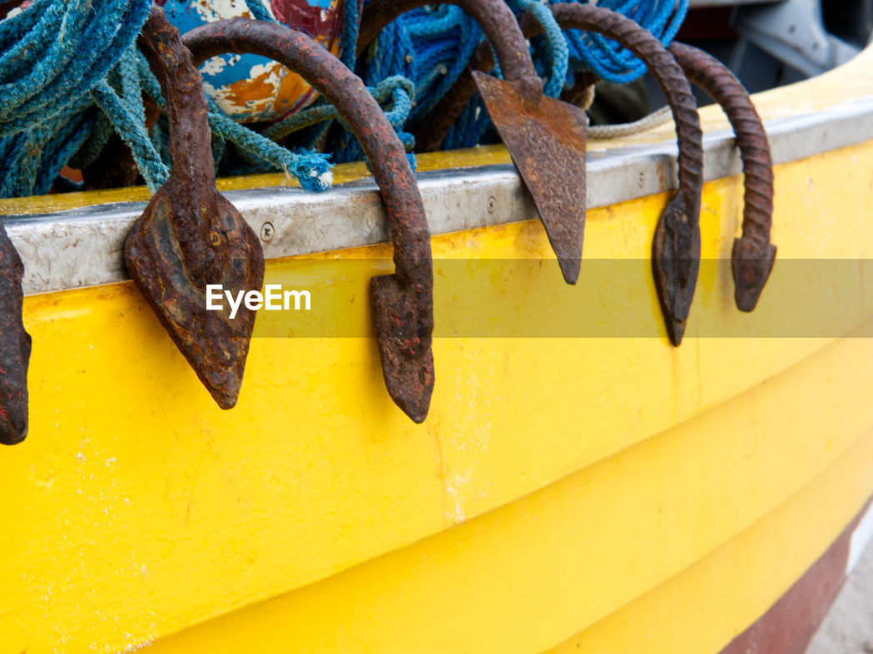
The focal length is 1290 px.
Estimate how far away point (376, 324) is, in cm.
89.1
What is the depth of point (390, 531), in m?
0.918
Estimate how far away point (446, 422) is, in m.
0.941
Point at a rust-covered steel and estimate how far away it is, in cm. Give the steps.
Pixel: (396, 194)
Edges: (278, 25), (428, 411)
Size in the image = √((428 - 278)² + (411 - 25)²) = 414 px
True size ≈ 28.0 cm
Distance = focal length · true size / size in the image = 1290 · 28.0 / 414 = 87.2 cm
